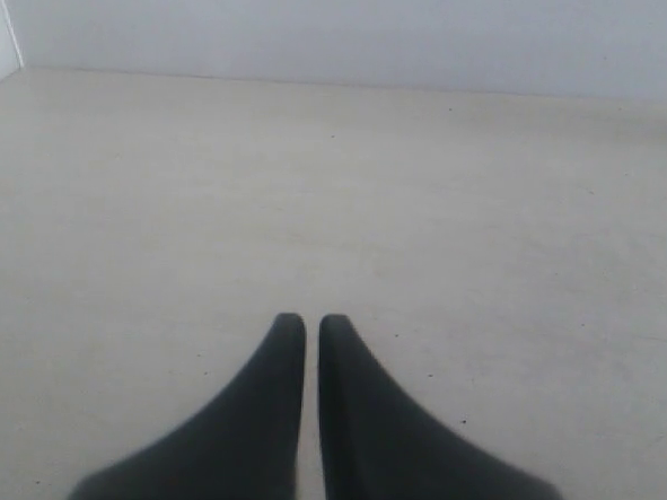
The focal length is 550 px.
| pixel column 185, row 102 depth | 62.2 cm |
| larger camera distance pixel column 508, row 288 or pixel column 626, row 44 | pixel column 626, row 44 |
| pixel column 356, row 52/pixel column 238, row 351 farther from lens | pixel column 356, row 52 |
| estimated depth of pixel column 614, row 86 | 63.6 cm |
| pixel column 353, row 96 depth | 63.7 cm |
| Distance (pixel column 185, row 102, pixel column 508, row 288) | 41.9 cm |
